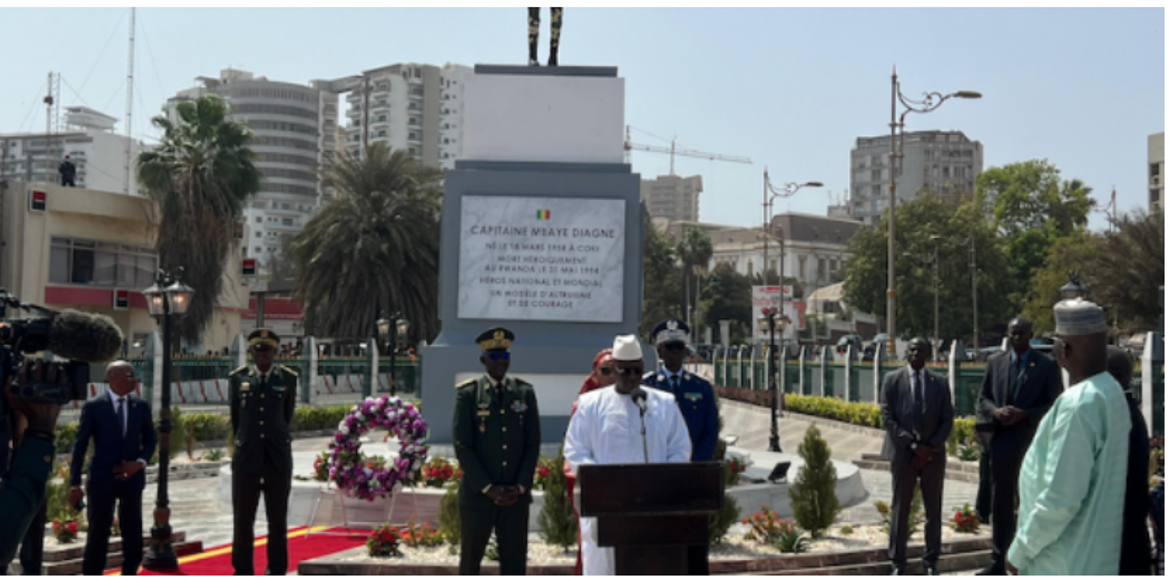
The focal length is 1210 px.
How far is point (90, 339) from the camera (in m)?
5.047
